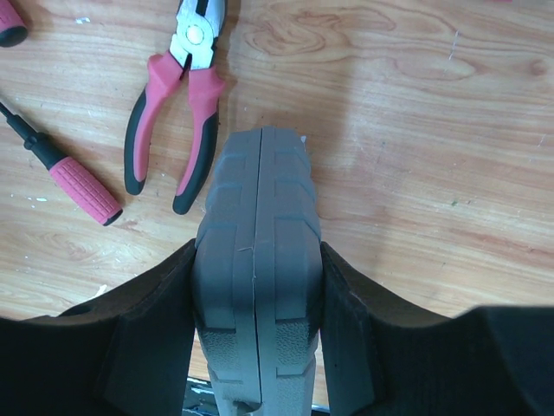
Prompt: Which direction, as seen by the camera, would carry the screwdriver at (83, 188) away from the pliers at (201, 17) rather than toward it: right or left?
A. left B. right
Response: A.

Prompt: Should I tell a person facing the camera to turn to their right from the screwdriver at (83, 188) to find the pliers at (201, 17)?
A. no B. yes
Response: A.

